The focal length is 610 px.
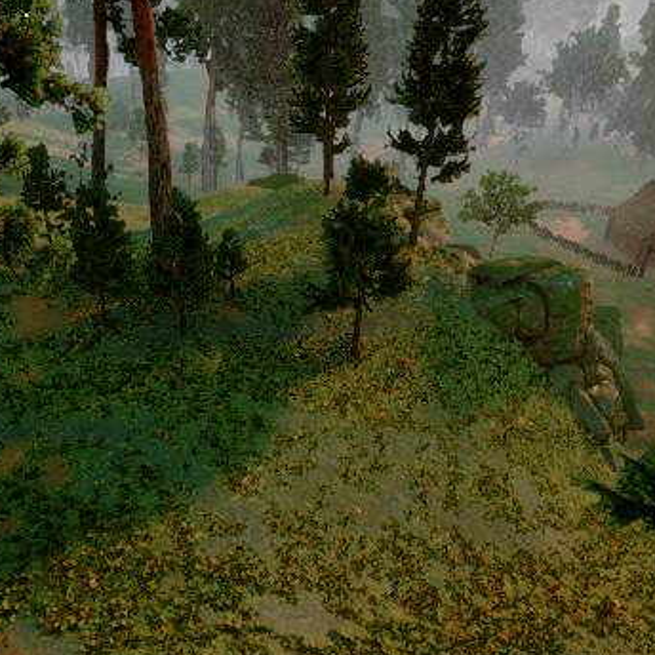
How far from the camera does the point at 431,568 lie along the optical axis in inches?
857

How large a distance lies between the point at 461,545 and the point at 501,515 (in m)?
3.27

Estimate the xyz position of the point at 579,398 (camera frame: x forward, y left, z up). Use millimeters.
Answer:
(34971, -13420, -4066)

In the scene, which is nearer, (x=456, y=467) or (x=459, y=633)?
(x=459, y=633)

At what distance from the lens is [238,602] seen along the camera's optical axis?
643 inches

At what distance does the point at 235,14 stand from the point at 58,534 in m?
79.2

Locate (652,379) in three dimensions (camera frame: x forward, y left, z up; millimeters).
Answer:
(51382, -24957, -4424)

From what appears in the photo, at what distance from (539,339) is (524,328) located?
142 cm

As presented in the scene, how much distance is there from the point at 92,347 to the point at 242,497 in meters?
9.75

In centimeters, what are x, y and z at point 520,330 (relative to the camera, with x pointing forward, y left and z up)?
(3356, -983, -33)

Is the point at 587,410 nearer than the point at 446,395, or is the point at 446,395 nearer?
the point at 446,395

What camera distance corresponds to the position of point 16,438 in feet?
68.3

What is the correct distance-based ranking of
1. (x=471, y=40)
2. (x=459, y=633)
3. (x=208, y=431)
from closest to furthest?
(x=459, y=633)
(x=208, y=431)
(x=471, y=40)

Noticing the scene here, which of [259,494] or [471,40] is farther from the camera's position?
[471,40]

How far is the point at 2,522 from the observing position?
59.4ft

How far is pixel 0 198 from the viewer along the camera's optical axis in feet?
165

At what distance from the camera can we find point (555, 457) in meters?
31.2

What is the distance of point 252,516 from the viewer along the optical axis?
65.7 feet

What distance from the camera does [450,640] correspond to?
18127 millimetres

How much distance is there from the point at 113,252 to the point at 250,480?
1104cm

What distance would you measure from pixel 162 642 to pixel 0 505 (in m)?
8.54

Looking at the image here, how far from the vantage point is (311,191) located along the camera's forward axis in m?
44.9

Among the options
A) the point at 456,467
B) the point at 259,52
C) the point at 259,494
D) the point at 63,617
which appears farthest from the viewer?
the point at 259,52
